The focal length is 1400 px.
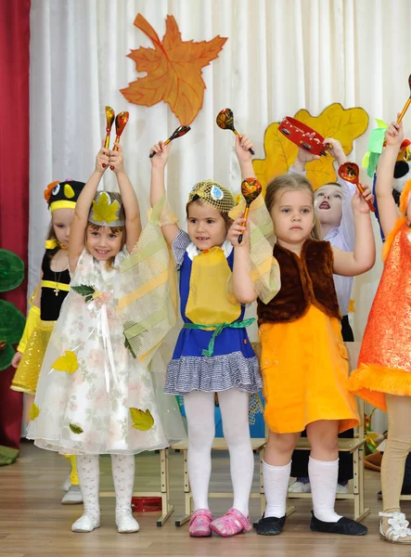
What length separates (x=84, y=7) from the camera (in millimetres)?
7412

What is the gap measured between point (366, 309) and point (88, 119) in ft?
5.85

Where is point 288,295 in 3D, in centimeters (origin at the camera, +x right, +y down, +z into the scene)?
(27, 6, 449)

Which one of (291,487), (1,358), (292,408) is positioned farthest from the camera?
(1,358)

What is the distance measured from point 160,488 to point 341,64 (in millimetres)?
3002

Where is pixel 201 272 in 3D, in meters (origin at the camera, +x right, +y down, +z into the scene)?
(-0.01, -0.02, 4.55)

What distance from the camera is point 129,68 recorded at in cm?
738

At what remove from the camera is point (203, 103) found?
7379 millimetres

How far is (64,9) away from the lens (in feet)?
24.4

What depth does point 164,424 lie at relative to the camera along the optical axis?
4.79 m

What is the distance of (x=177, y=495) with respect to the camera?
5.49 meters

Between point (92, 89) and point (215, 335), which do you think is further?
point (92, 89)

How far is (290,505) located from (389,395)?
1.03 m

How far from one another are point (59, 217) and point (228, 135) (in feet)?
6.82

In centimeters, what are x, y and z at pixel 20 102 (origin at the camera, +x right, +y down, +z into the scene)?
(-95, -91, 721)

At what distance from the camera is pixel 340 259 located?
15.2 feet

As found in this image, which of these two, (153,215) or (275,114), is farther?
(275,114)

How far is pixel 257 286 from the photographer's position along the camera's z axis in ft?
14.4

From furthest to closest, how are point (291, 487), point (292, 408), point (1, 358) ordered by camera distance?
point (1, 358), point (291, 487), point (292, 408)

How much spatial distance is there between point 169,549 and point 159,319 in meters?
0.86

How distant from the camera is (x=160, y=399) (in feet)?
15.9

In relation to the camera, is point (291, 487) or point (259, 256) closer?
point (259, 256)

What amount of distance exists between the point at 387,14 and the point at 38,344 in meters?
2.84
